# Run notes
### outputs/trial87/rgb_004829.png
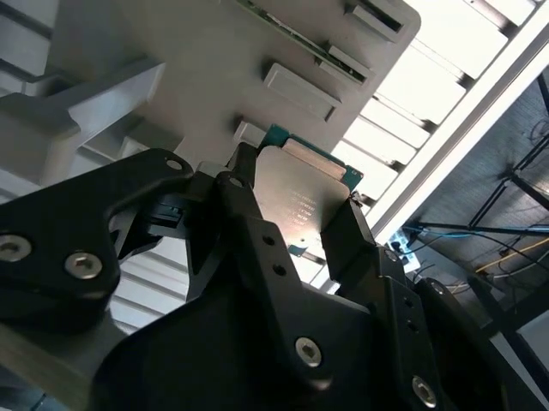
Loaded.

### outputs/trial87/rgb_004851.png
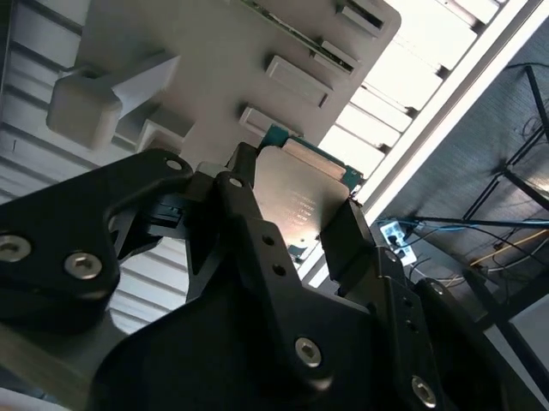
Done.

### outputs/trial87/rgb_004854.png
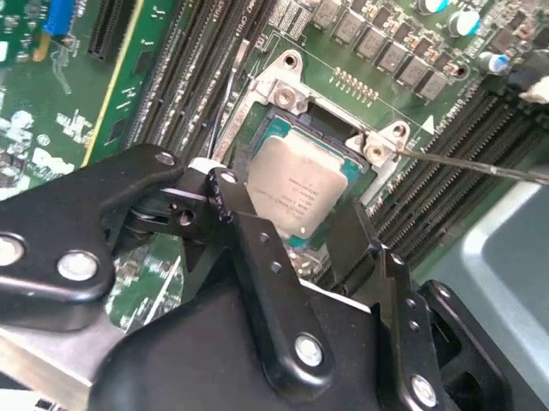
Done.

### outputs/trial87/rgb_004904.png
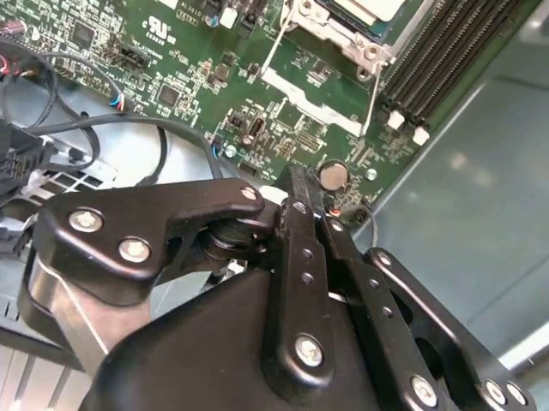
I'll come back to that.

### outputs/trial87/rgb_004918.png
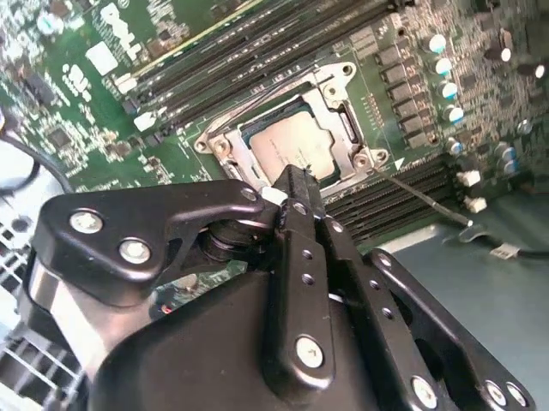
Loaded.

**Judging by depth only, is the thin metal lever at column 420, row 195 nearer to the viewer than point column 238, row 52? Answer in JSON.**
{"estimate": false}

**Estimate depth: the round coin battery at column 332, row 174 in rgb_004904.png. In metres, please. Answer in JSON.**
{"estimate_m": 0.242}

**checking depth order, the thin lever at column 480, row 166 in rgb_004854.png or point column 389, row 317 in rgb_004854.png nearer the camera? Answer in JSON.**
{"estimate": "point column 389, row 317 in rgb_004854.png"}

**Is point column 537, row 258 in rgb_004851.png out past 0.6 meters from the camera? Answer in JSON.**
{"estimate": true}

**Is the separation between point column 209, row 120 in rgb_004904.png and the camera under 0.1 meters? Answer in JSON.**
{"estimate": false}

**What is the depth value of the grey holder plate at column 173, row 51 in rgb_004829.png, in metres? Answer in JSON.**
{"estimate_m": 0.238}

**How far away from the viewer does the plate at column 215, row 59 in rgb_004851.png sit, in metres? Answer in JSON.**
{"estimate_m": 0.279}

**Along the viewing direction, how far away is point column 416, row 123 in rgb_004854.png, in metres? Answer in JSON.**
{"estimate_m": 0.150}

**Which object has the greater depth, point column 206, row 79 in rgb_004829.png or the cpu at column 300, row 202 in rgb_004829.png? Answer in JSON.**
{"estimate": "point column 206, row 79 in rgb_004829.png"}

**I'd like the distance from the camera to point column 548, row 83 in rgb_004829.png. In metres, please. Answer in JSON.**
{"estimate_m": 1.009}

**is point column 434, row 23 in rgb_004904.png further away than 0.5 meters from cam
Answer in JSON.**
{"estimate": false}

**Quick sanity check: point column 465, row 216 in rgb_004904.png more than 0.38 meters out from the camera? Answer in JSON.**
{"estimate": false}

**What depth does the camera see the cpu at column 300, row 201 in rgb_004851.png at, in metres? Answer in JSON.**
{"estimate_m": 0.145}

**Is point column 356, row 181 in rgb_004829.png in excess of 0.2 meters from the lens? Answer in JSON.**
{"estimate": false}

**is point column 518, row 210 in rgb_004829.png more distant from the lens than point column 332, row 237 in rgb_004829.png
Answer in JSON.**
{"estimate": true}

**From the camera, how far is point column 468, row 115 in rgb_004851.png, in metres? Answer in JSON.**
{"estimate_m": 1.120}

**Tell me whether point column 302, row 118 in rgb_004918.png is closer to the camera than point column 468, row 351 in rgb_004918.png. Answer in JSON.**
{"estimate": false}

